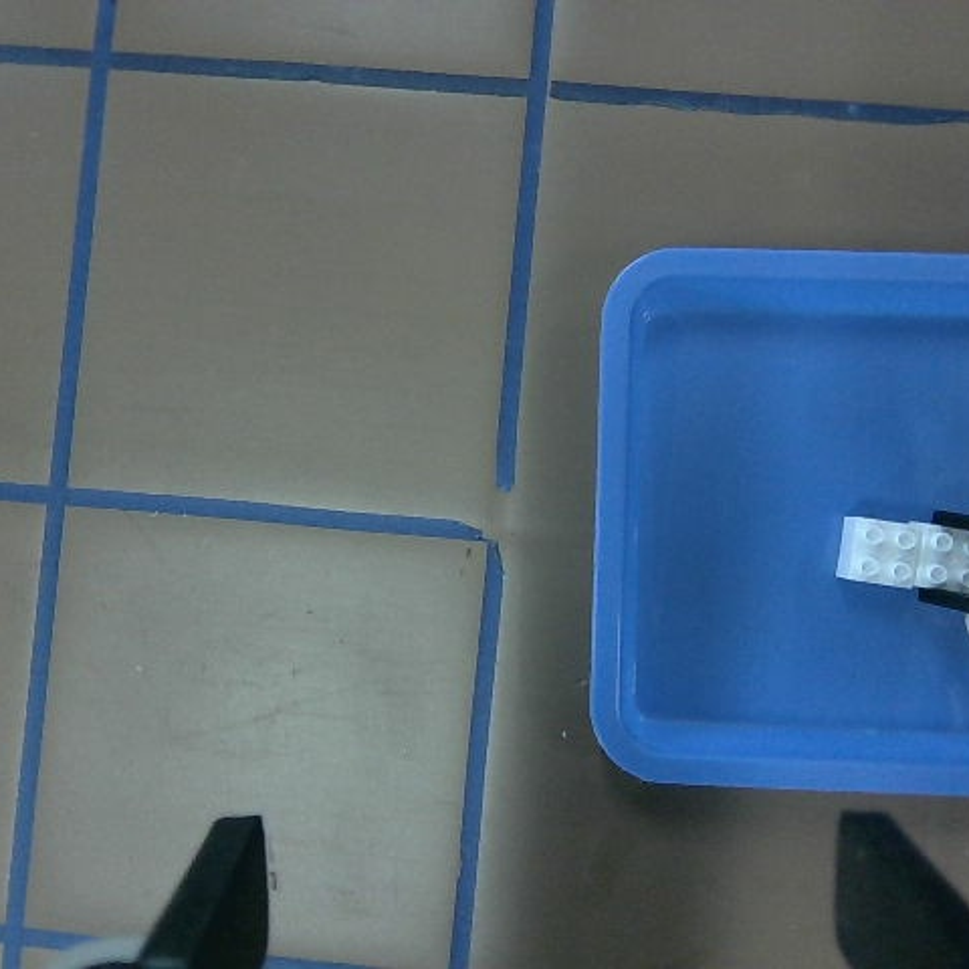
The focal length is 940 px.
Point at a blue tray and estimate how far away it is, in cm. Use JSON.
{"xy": [790, 392], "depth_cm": 49.5}
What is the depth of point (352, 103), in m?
0.510
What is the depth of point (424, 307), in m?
0.505
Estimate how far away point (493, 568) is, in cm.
49.9
